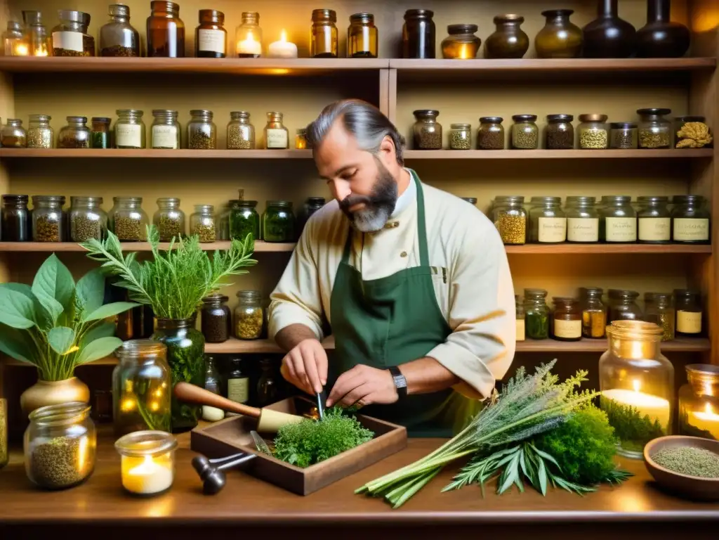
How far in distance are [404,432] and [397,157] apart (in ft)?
2.96

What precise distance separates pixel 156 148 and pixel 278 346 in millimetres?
821

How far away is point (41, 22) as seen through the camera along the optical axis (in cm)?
225

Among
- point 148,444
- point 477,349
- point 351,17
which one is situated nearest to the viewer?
point 148,444

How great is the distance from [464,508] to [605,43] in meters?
1.79

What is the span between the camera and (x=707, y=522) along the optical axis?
1.08 m

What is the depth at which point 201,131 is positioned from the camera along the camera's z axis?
2.25 m

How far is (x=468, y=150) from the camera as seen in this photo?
7.34ft

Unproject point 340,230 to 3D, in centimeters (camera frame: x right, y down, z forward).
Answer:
(-6, -13, 201)

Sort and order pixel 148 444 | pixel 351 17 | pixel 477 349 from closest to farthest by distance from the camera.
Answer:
pixel 148 444
pixel 477 349
pixel 351 17

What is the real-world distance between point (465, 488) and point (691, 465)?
0.41 meters

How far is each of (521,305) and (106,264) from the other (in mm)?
1482

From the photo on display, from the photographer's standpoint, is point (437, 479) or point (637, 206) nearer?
point (437, 479)

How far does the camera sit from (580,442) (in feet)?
3.77

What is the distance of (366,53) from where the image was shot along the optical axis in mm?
2223

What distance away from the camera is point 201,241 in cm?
229

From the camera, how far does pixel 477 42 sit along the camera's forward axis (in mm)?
2262

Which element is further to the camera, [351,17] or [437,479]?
[351,17]

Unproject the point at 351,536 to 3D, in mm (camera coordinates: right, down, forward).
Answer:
(-14, 460, 1090)

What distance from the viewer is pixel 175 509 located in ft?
3.58

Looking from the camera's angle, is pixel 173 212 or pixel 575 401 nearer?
pixel 575 401

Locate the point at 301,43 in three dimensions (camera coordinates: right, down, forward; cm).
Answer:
(-23, -89, 248)

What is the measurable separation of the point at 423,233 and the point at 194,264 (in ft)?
2.20
